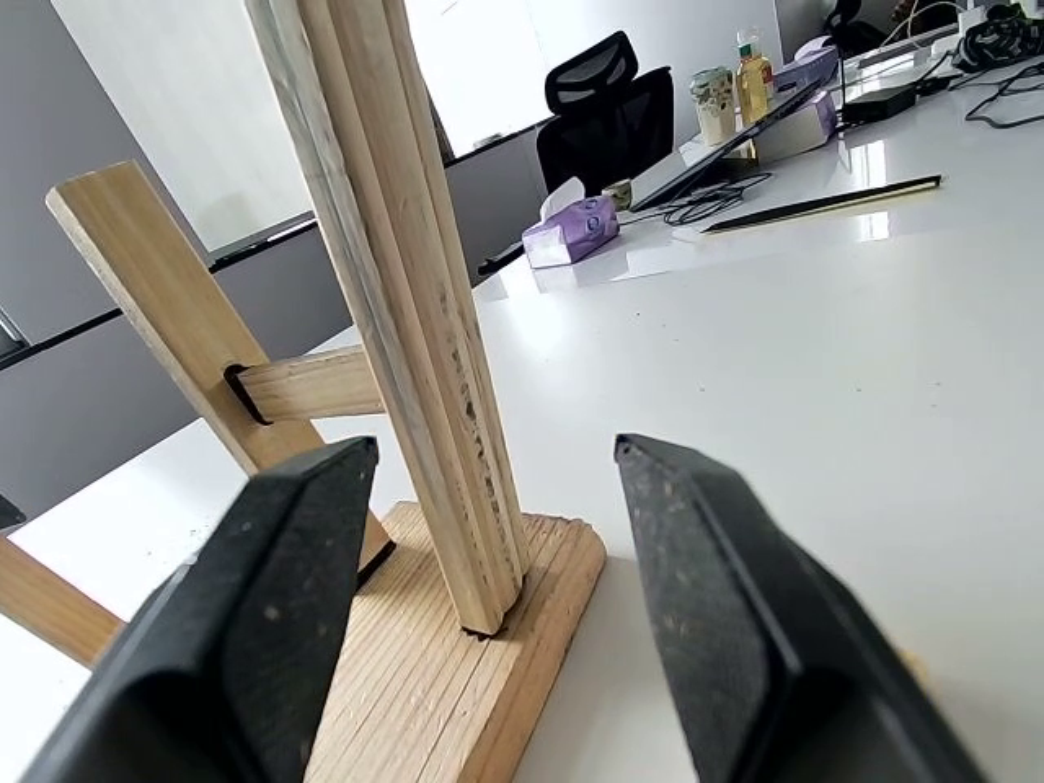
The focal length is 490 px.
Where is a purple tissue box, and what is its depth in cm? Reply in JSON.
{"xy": [575, 232], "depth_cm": 72.4}
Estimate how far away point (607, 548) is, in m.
0.24
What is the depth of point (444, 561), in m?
0.18
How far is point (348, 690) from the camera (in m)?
0.20
